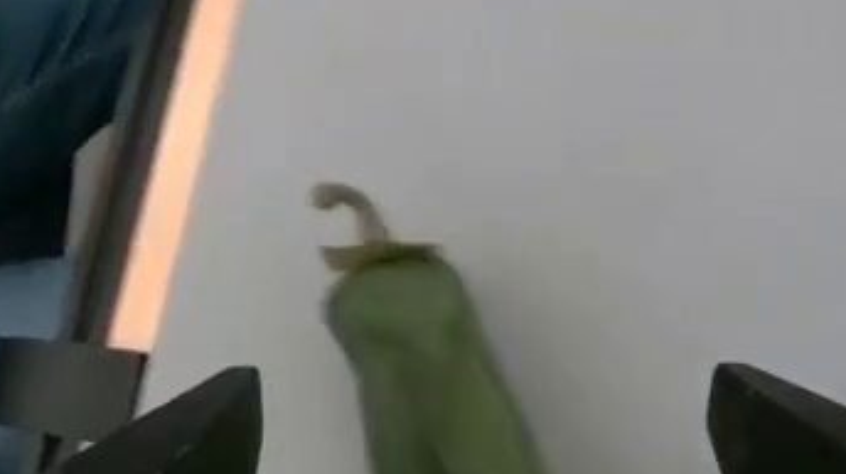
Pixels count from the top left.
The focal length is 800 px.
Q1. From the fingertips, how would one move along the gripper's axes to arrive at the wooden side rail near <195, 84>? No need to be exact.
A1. 73 millimetres to the left / 21 millimetres up / 142 millimetres forward

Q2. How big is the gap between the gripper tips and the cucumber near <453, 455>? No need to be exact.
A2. 48 millimetres

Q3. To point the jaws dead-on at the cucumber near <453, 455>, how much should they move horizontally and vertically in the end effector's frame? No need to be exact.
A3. 2 millimetres to the left / 34 millimetres down

